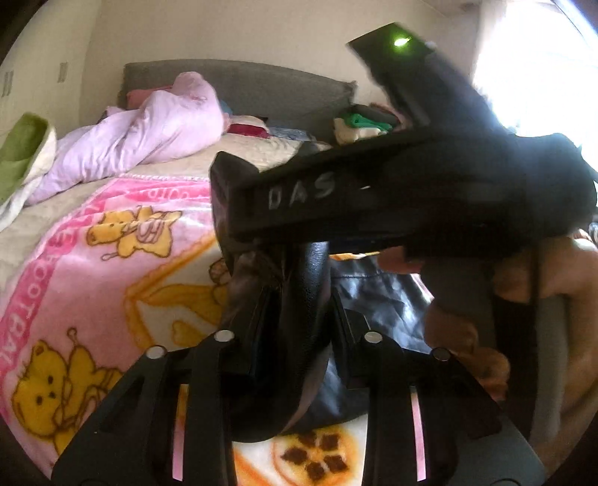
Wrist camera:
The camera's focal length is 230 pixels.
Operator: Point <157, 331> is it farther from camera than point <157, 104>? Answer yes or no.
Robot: no
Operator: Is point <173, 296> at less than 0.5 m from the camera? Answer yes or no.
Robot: yes
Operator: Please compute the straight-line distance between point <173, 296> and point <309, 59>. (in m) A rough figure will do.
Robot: Somewhere around 2.16 m.
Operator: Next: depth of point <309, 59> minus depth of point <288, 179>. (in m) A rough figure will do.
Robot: It's 1.54 m deeper.
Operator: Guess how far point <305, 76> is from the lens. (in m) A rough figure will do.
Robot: Point <305, 76> sits about 1.64 m away.
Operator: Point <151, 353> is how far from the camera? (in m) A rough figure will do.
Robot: 0.06 m or so.
